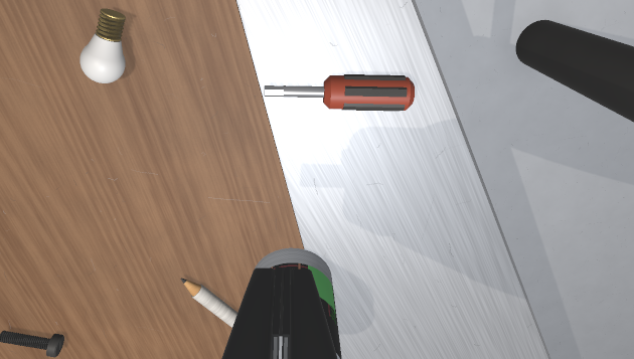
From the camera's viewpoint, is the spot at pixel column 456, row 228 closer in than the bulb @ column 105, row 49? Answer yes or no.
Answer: No.
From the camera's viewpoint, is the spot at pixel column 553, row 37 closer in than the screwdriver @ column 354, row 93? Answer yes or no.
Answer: No.
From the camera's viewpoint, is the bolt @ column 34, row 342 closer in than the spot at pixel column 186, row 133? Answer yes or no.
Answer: No.
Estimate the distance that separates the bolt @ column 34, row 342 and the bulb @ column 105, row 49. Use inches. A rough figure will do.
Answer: Around 9 in.
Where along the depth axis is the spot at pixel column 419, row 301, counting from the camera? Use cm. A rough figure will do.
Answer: Around 32 cm.
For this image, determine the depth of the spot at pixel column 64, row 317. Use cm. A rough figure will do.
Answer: Around 31 cm.
